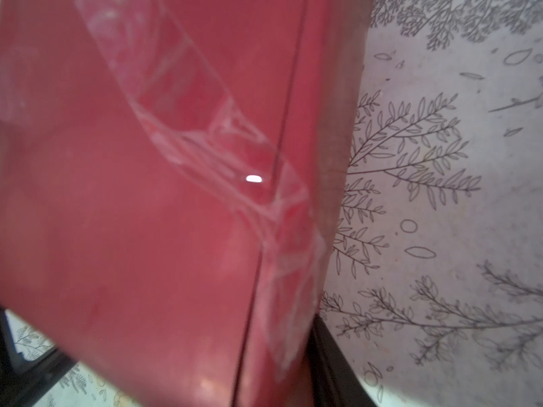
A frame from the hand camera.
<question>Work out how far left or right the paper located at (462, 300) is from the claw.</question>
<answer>Around 7.9 centimetres to the right.</answer>
